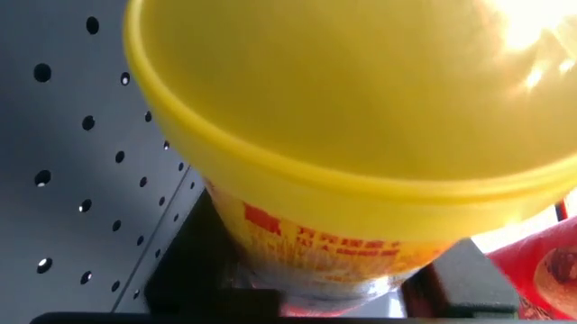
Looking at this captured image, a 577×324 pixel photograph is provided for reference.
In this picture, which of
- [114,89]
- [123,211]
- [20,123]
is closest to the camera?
[20,123]

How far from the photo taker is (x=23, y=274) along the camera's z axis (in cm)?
10.6

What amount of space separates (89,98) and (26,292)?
0.075m

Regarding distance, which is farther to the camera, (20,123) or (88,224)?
(88,224)

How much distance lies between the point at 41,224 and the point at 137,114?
60 millimetres

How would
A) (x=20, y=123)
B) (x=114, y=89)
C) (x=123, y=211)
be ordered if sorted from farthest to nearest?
(x=123, y=211), (x=114, y=89), (x=20, y=123)

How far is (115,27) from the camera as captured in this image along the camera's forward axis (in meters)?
0.117

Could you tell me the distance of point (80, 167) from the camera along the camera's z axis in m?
0.117

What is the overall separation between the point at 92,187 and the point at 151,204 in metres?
0.047

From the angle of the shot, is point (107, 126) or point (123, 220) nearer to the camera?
point (107, 126)

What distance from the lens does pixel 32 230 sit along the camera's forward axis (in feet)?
0.344

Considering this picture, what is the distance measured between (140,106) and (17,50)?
5.7 centimetres

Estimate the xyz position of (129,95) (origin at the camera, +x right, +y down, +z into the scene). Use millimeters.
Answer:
(-72, -32, 134)

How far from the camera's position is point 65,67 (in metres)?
0.101

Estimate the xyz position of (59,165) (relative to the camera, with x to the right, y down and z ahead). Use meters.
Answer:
(-0.084, 0.000, 0.108)

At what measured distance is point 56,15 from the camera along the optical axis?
0.094m

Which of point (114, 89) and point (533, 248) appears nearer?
point (114, 89)

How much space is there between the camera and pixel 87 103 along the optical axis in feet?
0.373

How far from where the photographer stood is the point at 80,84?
0.108 metres

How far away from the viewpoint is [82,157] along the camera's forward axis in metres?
0.117

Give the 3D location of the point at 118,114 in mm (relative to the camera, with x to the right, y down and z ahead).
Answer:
(-75, -22, 130)

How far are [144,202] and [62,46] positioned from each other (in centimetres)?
8.9
